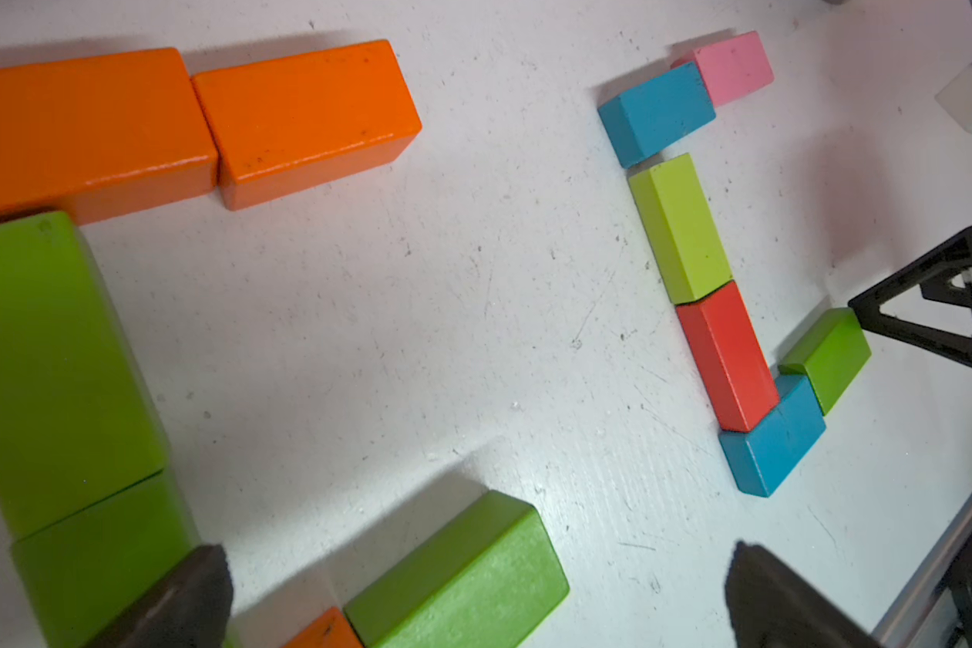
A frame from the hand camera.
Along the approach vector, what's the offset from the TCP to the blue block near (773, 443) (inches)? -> Something like 4.7 in.
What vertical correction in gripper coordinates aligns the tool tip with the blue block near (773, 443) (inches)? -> Shift 3.2 in down.
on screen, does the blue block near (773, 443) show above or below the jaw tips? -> The blue block near (773, 443) appears above the jaw tips in the picture.
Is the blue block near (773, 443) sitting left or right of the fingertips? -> Going by the photo, right.
